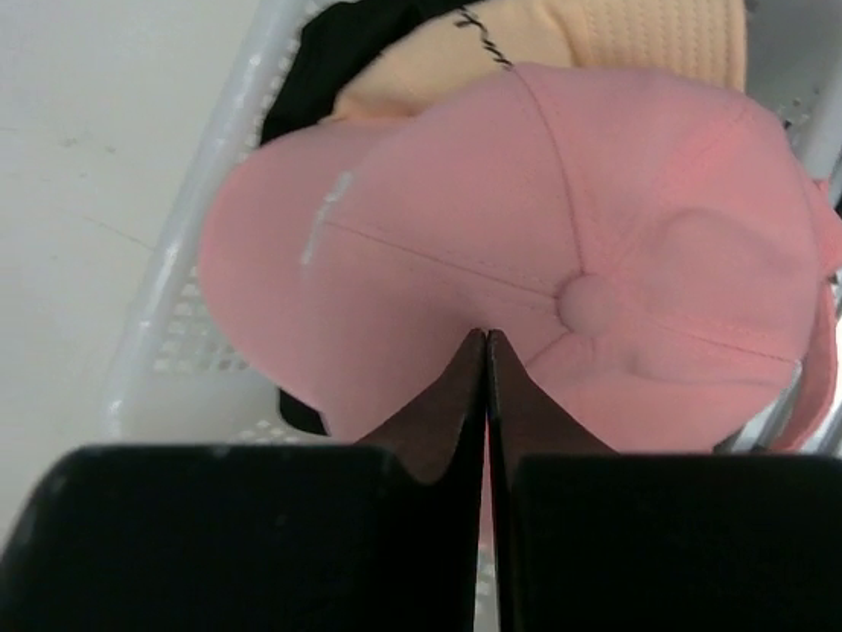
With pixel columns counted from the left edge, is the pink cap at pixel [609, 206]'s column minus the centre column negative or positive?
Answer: positive
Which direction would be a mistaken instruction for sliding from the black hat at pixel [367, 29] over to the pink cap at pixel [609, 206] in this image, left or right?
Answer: left
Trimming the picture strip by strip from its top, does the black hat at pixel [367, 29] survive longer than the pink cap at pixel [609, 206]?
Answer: no
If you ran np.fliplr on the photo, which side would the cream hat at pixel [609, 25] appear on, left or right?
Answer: left
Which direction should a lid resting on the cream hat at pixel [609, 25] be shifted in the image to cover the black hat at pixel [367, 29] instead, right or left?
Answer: left
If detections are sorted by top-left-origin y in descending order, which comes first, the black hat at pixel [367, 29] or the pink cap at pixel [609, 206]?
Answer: the pink cap
